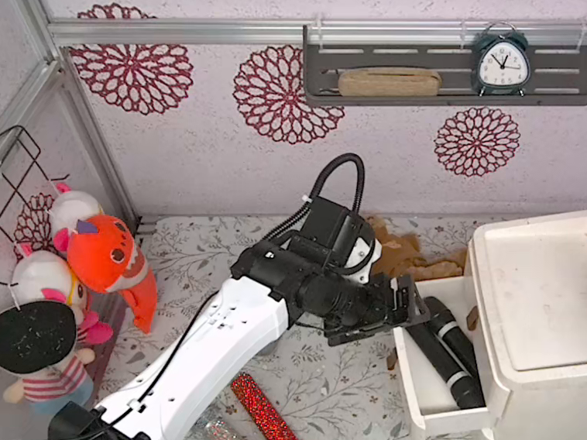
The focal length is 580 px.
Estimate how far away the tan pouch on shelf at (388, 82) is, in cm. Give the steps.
Endpoints: (336, 82), (441, 82)
True size: about 16.6 cm
Size in pixels = 441 - 336 = 105 px
Depth = focal length * true size / size in pixels = 580 * 16.6 / 105 = 91.7 cm
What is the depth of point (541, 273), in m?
0.83
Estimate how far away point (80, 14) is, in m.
0.94
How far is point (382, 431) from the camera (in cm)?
93.5
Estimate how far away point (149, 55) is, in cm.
99.0
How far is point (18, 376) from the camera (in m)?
0.80
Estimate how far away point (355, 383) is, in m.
0.99
